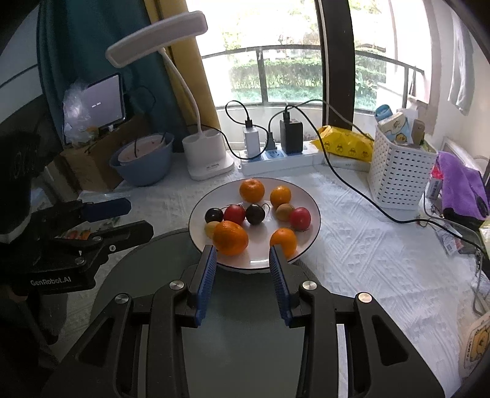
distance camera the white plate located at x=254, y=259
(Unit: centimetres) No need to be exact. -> 22 centimetres.
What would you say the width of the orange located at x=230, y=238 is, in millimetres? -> The orange located at x=230, y=238: about 42 millimetres.
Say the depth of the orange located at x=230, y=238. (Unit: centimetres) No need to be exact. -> 21 centimetres.
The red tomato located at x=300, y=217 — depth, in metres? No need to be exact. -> It's about 0.23 metres away.
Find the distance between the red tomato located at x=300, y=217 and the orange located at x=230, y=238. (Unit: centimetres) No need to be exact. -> About 9 centimetres, straight-line.
